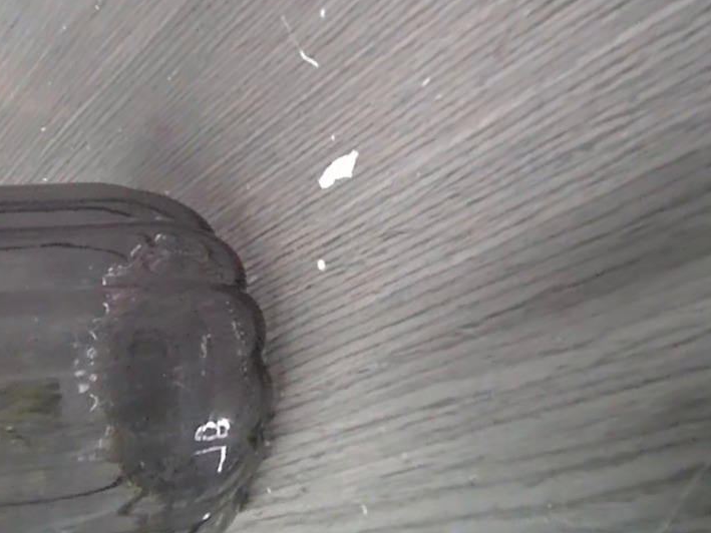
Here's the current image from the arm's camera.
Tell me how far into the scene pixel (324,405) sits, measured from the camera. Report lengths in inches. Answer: It's 6.5 inches away.
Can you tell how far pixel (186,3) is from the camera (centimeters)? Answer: Around 20.0 centimeters.
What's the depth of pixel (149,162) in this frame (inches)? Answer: Maybe 8.3 inches.
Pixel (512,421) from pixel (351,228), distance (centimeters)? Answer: Roughly 5.6 centimeters.
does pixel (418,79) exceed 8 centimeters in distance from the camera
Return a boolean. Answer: true
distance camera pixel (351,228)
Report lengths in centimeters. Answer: 16.0 centimeters from the camera.
